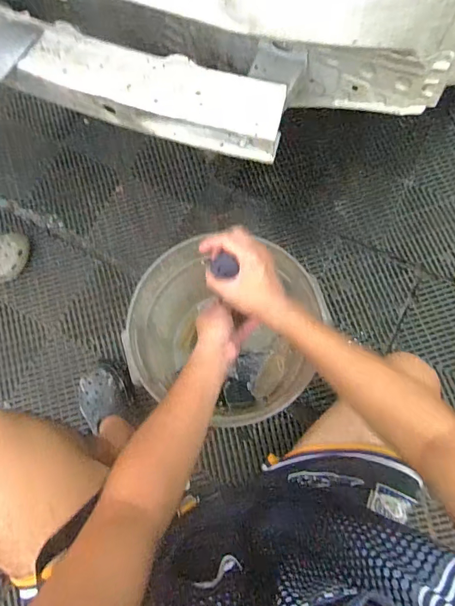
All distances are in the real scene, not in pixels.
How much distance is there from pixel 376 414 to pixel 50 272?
2.743ft

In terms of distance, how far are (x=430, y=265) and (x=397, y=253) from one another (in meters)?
0.081

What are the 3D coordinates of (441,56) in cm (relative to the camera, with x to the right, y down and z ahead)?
(25.7, -29.7, 48.4)

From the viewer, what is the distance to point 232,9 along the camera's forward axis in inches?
16.56

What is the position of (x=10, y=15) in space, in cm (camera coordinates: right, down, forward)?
(-31.9, -42.2, 59.0)

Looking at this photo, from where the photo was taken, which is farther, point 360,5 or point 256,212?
point 256,212

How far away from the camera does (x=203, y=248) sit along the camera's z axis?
55.7 cm

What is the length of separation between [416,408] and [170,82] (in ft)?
1.693

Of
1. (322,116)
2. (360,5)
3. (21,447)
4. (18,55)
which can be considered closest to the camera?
(360,5)

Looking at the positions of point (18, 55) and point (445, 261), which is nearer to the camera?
point (18, 55)

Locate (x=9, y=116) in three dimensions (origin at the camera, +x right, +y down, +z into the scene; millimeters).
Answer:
(-590, -506, 1088)

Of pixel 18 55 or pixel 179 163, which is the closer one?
pixel 18 55

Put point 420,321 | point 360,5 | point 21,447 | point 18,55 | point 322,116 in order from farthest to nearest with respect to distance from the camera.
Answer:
point 322,116
point 420,321
point 18,55
point 21,447
point 360,5

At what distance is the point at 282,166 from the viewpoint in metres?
1.007

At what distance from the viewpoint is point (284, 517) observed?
46.2 cm

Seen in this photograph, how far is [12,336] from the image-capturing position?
949 mm

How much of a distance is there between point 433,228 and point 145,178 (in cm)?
73.6

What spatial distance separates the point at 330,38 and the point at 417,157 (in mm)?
711

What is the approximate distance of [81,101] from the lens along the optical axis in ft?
1.944

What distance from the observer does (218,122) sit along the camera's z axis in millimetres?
552

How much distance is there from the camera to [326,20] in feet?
1.353

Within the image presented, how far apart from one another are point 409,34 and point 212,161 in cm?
64.6

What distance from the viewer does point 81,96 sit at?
581 millimetres
